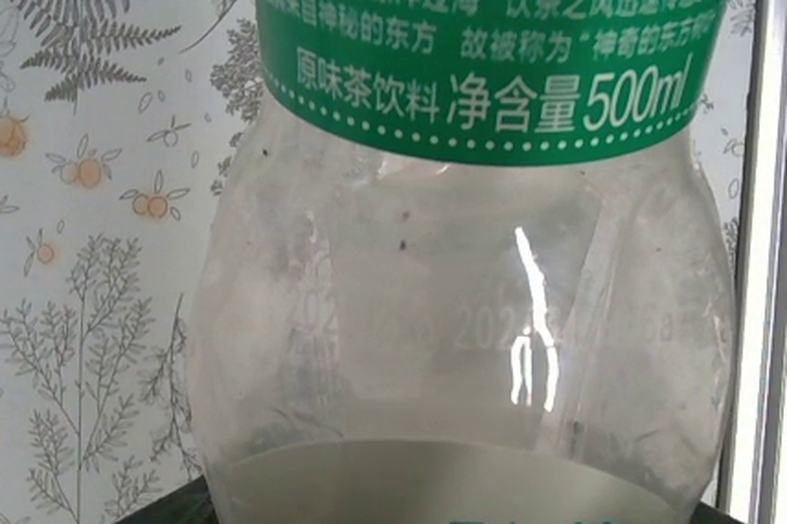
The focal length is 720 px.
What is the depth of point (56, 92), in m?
0.331
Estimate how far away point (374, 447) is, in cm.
6.5
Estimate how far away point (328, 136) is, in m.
0.061
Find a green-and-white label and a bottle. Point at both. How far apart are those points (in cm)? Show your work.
Green-and-white label: pixel (482, 34), depth ≈ 5.0 cm
Bottle: pixel (458, 353), depth ≈ 6.3 cm
Gap across the image ≈ 2.2 cm
Depth gap = 6.3 − 5.0 = 1.3 cm
Straight-line distance = √(gap across the image² + depth gap²) = √(2.2² + 1.3²) = 2.6 cm
